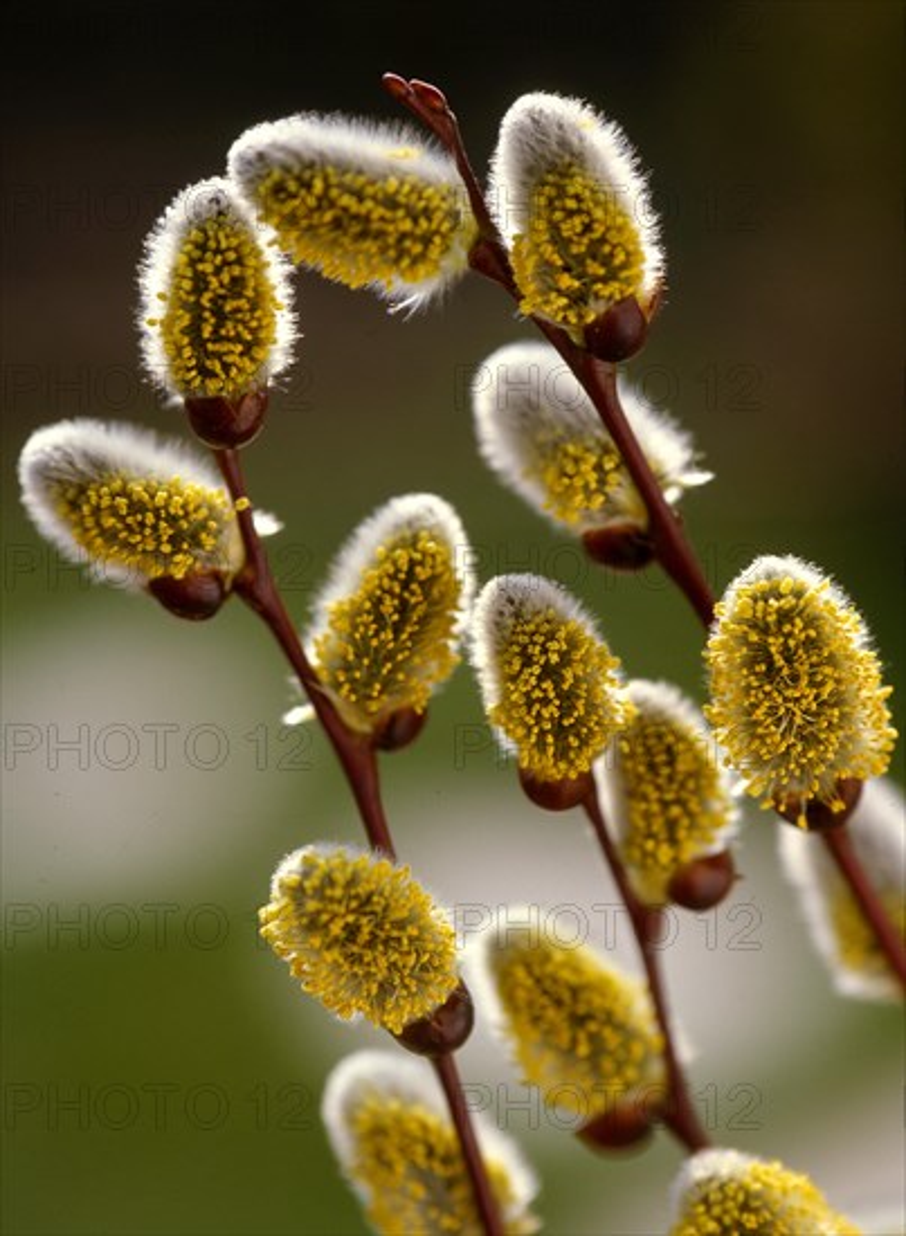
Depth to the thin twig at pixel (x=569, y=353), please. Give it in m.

0.26 m.

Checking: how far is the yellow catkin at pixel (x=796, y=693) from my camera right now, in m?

0.25 m.

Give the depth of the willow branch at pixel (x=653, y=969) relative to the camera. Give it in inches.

11 in.

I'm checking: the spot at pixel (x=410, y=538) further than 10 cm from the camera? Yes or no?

Yes.

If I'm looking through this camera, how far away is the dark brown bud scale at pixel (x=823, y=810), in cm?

27 cm.

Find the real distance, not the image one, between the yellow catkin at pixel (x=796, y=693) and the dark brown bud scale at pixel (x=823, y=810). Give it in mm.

23 mm.

